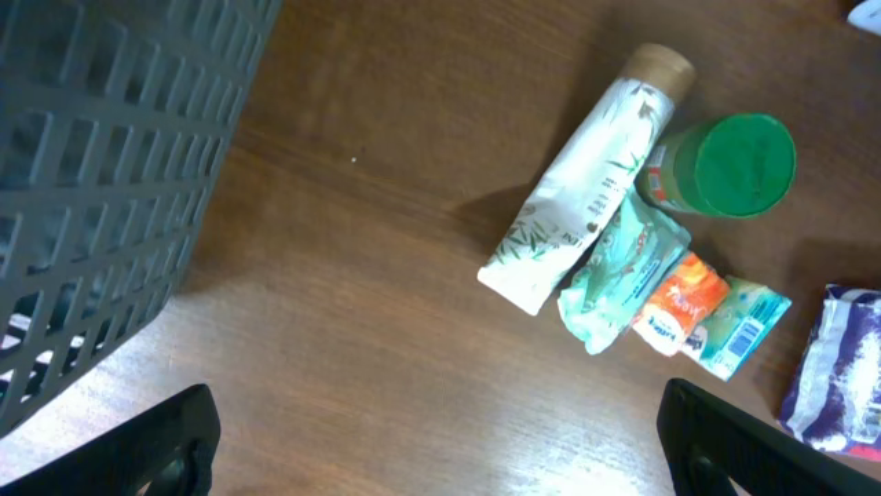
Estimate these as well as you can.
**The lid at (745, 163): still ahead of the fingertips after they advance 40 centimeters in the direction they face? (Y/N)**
N.

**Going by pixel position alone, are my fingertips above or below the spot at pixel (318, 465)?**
Above.

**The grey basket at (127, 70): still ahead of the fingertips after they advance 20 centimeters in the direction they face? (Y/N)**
N.

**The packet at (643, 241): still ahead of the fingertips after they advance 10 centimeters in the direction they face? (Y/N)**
Y.

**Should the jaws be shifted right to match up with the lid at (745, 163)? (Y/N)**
Y.

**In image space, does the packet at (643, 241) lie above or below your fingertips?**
Above.

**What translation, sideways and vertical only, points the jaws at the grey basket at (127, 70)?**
Left: 12.1 centimeters / up: 5.9 centimeters.

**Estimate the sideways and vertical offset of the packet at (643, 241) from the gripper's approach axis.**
Right: 15.0 centimeters / down: 6.8 centimeters.

